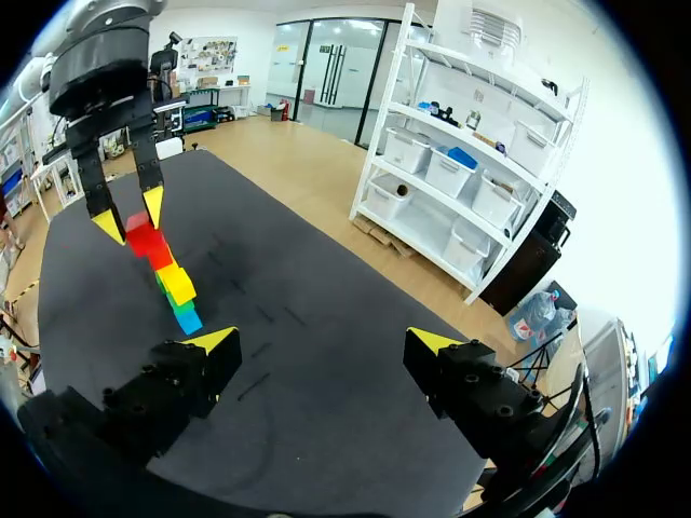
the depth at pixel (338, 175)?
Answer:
2.28 m
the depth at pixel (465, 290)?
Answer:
1.44 m
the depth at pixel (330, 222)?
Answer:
1.70 m
